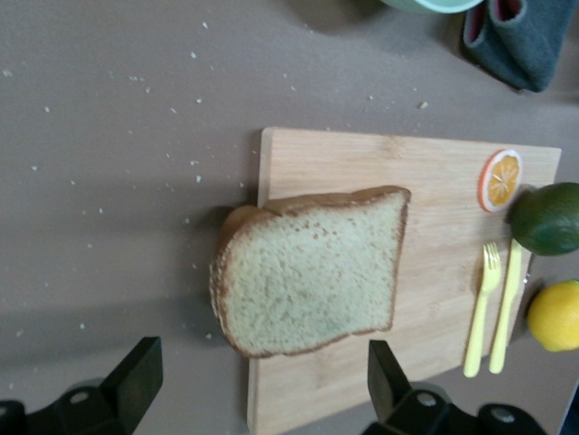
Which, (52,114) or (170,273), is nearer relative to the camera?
(52,114)

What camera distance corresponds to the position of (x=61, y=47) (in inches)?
6.65

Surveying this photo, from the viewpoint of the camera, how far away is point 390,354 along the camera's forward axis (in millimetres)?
133

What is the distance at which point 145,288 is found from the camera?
8.62 inches

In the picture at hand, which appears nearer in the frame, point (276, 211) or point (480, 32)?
point (276, 211)

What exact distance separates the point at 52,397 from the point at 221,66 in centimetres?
22.0

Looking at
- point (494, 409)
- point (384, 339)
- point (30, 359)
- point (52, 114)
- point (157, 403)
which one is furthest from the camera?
point (384, 339)

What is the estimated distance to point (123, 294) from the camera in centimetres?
21.3

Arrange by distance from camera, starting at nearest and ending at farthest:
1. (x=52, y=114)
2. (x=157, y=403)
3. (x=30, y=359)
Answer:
1. (x=52, y=114)
2. (x=30, y=359)
3. (x=157, y=403)

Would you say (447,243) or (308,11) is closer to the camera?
(308,11)

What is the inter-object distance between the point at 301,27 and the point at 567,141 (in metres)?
0.347

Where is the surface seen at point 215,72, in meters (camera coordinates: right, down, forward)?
(-0.043, -0.083, 0.204)

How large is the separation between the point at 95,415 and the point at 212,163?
0.487ft

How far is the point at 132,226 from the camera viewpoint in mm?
206

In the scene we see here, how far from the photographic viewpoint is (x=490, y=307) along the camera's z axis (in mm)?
377

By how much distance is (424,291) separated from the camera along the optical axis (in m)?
0.319

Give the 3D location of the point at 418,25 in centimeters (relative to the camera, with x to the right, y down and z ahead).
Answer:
(9.5, -14.1, 25.8)

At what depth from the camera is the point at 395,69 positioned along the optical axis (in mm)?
259

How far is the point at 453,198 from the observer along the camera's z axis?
0.994ft

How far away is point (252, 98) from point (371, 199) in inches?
3.97

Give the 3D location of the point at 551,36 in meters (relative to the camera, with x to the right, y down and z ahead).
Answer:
(0.223, -0.155, 0.300)

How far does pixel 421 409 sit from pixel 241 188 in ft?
0.544

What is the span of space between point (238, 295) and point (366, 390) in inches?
7.25
